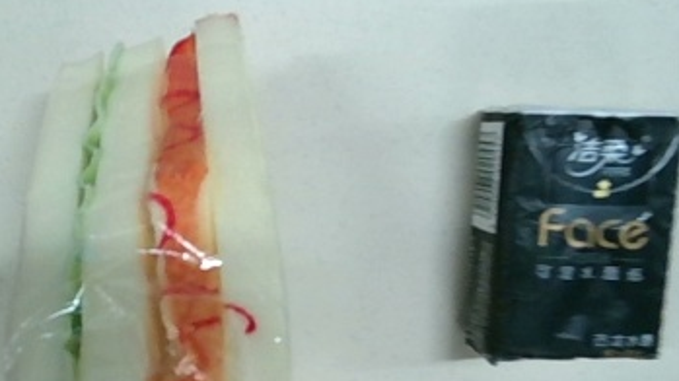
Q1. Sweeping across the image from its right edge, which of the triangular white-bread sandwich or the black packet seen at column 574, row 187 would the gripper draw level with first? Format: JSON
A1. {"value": "the black packet"}

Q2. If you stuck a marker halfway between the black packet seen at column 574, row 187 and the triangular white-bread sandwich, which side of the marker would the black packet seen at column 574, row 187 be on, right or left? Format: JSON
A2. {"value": "right"}

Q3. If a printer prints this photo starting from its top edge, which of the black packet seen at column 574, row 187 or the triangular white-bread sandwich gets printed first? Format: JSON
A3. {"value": "the black packet"}

